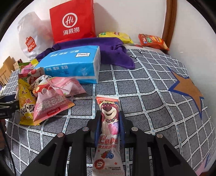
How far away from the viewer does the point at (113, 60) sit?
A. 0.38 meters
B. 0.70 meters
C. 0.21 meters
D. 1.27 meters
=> C
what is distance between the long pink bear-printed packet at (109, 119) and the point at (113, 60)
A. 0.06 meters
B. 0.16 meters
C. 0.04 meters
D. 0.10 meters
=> B
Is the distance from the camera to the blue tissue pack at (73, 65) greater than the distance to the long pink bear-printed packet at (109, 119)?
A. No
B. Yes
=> B
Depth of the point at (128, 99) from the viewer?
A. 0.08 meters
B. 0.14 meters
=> B
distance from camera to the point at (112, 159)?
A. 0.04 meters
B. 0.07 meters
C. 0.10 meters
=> B
